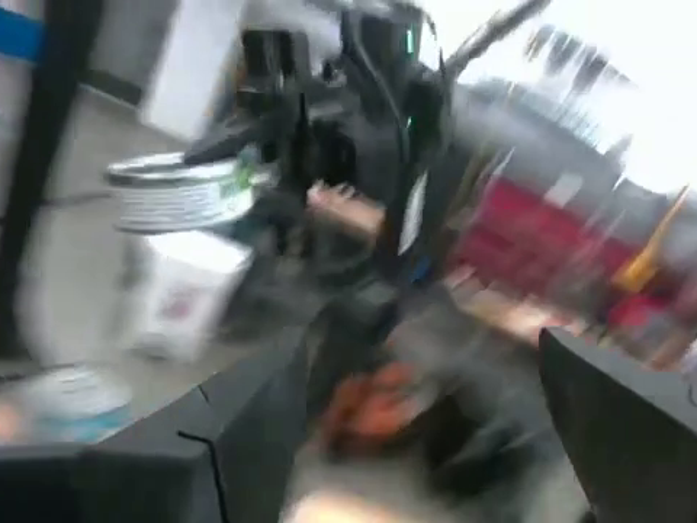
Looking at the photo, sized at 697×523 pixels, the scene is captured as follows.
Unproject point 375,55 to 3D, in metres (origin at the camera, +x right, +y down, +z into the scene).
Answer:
(0.022, -0.166, 0.379)

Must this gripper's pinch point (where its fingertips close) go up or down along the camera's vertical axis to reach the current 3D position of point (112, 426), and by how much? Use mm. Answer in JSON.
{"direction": "down", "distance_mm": 143}

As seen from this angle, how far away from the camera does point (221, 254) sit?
89.19 inches

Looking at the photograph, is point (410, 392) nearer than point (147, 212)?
No

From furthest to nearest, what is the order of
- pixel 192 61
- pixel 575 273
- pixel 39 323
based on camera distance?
pixel 192 61 > pixel 575 273 > pixel 39 323

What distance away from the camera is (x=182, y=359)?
233.8 cm

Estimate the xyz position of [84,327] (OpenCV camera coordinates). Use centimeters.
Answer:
(-122.4, 30.9, 225.4)

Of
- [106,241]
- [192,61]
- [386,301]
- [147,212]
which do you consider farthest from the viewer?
[192,61]

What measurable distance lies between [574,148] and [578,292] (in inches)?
42.97

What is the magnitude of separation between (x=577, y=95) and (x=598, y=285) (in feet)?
4.64

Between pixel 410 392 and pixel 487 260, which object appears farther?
pixel 487 260

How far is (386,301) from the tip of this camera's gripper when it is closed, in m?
0.48

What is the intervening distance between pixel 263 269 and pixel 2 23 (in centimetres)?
255.5

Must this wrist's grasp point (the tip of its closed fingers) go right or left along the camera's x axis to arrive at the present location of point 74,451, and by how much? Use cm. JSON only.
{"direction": "left", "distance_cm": 3.8}

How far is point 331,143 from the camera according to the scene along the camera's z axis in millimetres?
362

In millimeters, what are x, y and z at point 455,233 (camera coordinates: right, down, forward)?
(888, -234, 3847)

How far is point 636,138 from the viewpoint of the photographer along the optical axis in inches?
124.10

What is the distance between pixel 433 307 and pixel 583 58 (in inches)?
83.23

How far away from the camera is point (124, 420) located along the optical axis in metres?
0.48

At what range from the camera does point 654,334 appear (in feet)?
10.93

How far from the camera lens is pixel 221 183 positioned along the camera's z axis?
31.4cm

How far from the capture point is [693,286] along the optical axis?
10.422ft

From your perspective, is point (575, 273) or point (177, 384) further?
point (575, 273)

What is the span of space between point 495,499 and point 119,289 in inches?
88.20

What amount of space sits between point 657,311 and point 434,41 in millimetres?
3671

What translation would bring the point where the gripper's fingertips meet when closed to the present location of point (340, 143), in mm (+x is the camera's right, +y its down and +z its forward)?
(-23, -110, 255)

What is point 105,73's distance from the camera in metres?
4.47
